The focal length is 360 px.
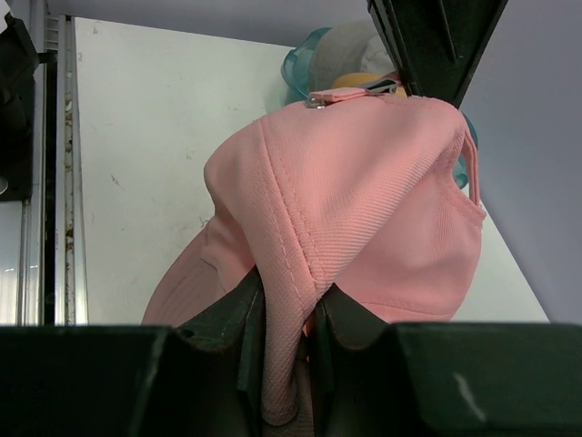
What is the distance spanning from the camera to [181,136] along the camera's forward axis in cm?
53.3

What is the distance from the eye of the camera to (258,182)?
0.405ft

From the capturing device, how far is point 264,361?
0.10 meters

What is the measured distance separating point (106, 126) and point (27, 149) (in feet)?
0.33

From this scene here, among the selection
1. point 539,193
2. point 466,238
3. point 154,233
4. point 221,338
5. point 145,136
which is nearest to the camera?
point 221,338

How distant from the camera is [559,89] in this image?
0.58m

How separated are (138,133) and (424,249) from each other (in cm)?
46.2

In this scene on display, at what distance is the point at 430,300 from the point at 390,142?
0.299 ft

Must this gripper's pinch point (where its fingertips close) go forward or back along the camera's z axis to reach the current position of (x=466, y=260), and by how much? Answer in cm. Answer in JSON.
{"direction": "forward", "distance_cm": 3.3}

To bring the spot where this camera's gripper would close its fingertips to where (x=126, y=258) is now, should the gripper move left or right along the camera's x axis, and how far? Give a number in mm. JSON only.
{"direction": "left", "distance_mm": 187}

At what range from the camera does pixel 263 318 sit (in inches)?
4.11

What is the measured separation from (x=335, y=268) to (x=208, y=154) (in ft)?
1.51

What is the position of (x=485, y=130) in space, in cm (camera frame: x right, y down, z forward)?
(38.9, -17.2, 70.5)

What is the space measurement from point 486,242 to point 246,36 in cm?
62.6

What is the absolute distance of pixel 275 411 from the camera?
101mm

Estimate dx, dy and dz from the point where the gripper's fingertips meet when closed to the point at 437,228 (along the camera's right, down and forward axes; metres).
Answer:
(0.072, -0.013, 0.017)

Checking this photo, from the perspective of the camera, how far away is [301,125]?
0.14 meters

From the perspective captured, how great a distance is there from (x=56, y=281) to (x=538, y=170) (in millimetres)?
742

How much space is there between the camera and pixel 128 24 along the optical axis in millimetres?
648

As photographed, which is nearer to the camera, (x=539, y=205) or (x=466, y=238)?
(x=466, y=238)

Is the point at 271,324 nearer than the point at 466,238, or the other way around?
the point at 271,324

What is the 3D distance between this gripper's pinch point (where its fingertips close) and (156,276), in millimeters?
314

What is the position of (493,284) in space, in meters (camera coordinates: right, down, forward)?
(0.349, 0.115, 0.607)

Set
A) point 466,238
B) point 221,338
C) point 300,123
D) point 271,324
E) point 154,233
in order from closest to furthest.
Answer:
point 221,338, point 271,324, point 300,123, point 466,238, point 154,233

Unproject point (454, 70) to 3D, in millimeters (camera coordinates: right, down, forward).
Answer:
(81, -72, 175)

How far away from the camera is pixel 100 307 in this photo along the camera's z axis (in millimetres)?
382
